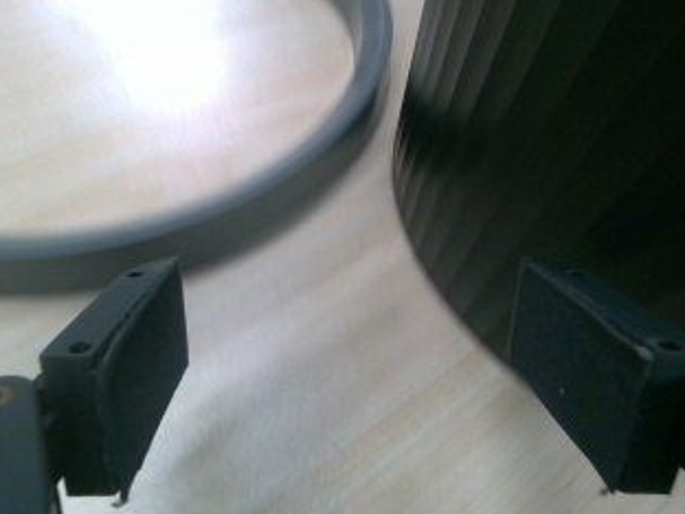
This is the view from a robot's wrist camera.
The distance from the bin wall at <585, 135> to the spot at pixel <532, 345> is four centimetres.
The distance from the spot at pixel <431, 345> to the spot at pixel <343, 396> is three centimetres.
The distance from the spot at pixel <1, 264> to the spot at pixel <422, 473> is thirteen centimetres.
